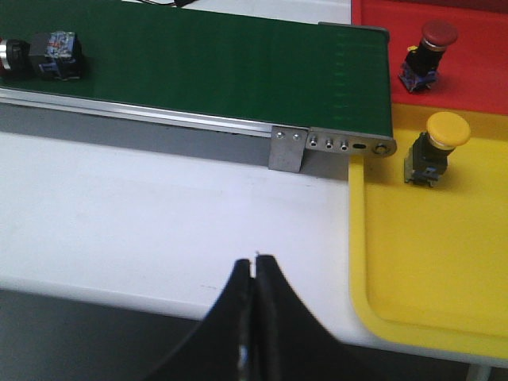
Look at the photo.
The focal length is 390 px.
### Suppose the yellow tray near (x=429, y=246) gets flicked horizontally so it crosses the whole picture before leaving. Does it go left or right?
left

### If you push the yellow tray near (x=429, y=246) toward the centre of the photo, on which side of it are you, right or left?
right

